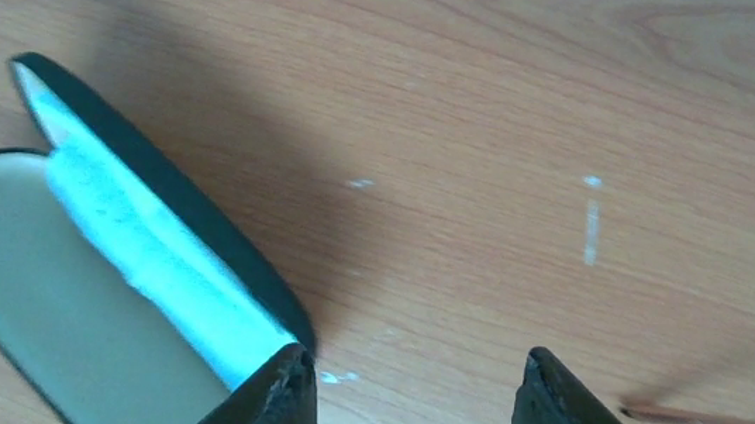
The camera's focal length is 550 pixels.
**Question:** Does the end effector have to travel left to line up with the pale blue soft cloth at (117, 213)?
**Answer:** yes

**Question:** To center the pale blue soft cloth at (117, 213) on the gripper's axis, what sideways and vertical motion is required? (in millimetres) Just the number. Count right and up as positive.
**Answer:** [-118, -39]

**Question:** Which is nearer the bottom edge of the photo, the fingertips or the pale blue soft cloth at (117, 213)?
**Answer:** the fingertips

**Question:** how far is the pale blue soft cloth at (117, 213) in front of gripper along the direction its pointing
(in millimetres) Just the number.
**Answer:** 114

